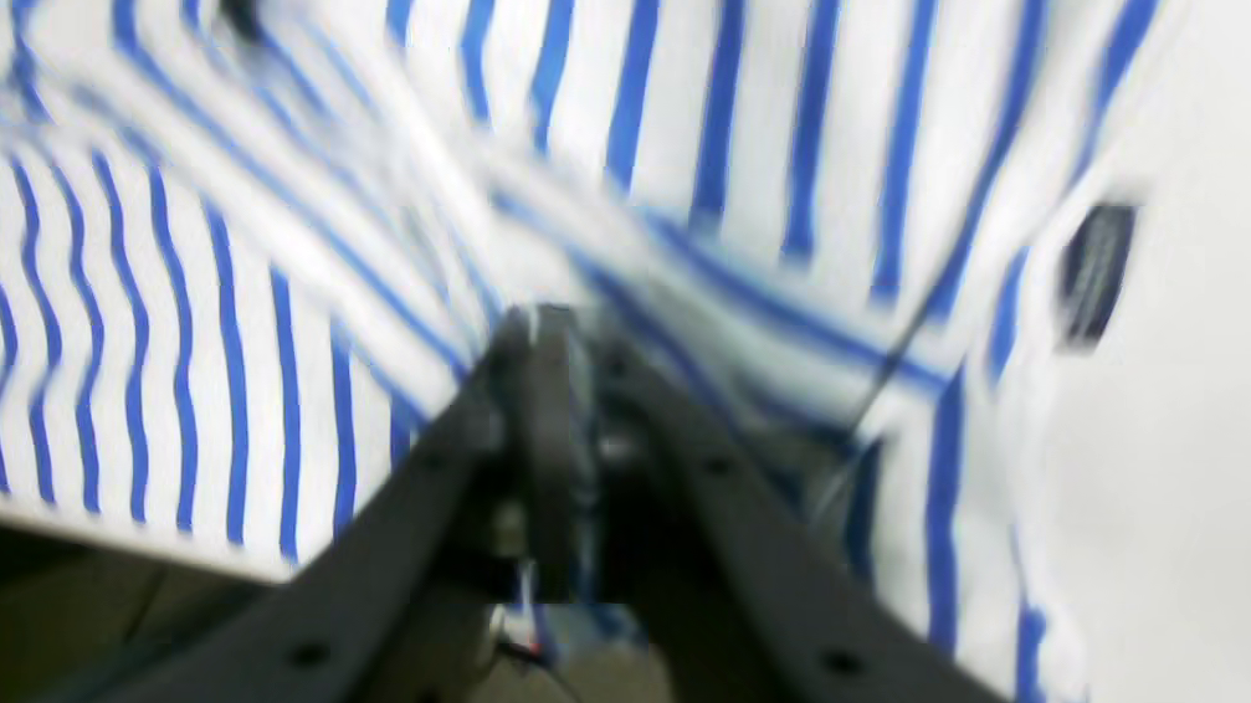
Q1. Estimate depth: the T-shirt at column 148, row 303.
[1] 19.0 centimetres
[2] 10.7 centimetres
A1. 1

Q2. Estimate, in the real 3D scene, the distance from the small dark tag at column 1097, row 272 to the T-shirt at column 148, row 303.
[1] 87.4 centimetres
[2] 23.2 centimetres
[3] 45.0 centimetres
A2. 2

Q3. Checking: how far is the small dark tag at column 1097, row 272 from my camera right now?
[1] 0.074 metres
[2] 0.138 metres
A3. 2

